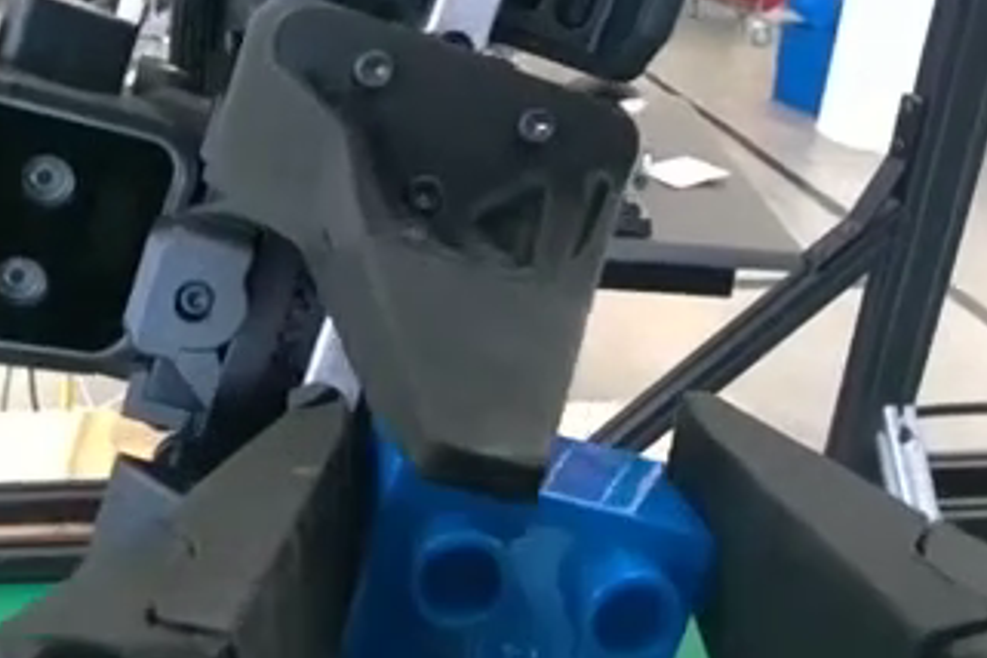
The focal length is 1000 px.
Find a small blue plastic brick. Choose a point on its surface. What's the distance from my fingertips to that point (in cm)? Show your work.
Where the fingertips would meet: pixel (516, 435), depth ≈ 11.0 cm
Small blue plastic brick: pixel (518, 622), depth ≈ 9.5 cm
Forward = object depth - fingertip depth = 9.5 - 11.0 = -1.5 cm
Right of the fingertips ≈ -0.1 cm
Down from the fingertips ≈ 1.6 cm
Total distance = √(forward² + right² + down²) = √((-1.5)² + (-0.1)² + 1.6²) = 2.2 cm
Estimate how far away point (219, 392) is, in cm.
17.6
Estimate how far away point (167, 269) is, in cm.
17.4
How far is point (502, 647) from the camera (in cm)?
9.6
